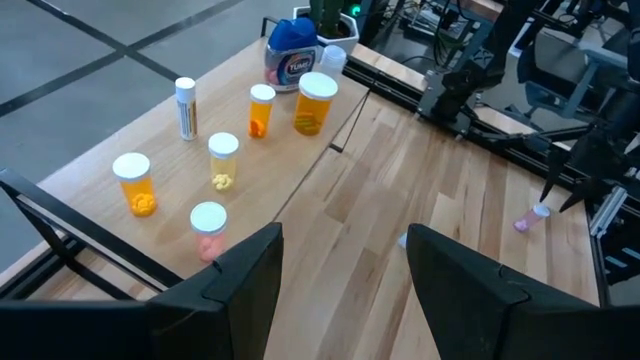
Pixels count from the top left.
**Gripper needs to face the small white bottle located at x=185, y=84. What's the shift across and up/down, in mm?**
145 millimetres to the left / 38 millimetres up

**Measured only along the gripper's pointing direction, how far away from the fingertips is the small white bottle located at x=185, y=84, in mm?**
Approximately 232 millimetres

